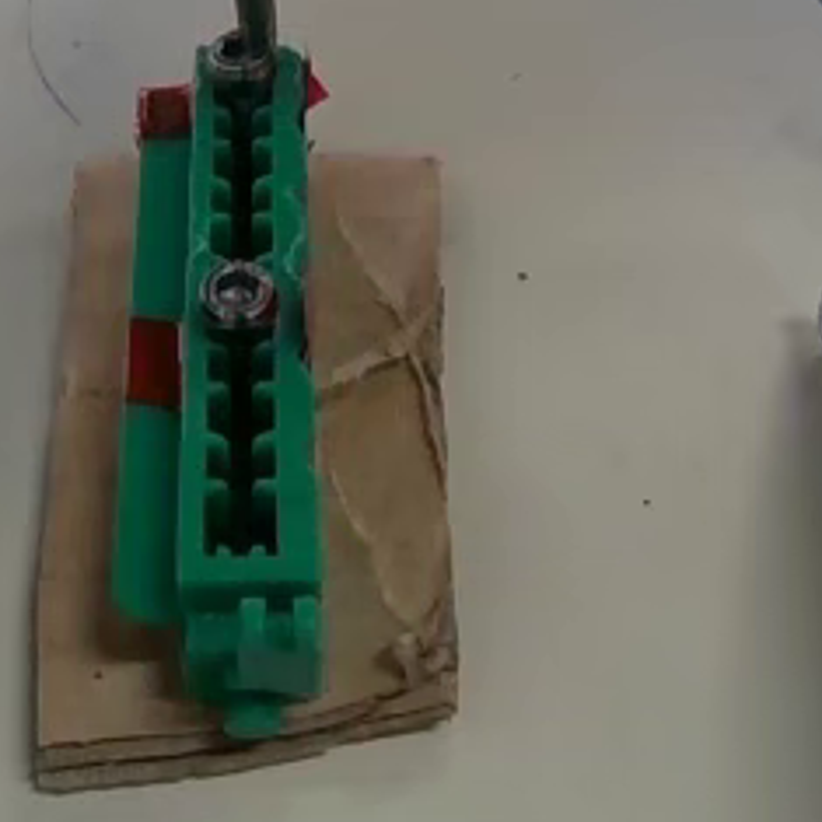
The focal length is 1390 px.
Question: Tell me the coordinates of the brown card in the camera's frame of reference, where the axes are x right, y up, z backward, in cm.
Answer: (-0.9, -3.1, -8.8)

